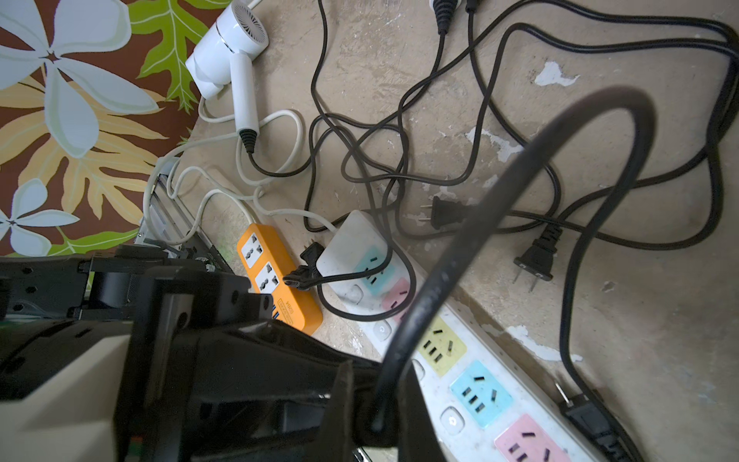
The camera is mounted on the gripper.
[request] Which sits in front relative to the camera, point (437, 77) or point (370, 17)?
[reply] Point (437, 77)
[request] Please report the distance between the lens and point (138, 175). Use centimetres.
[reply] About 55.3 centimeters
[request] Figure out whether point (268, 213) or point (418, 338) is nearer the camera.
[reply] Point (418, 338)
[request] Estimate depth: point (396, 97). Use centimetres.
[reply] About 30.4 centimeters
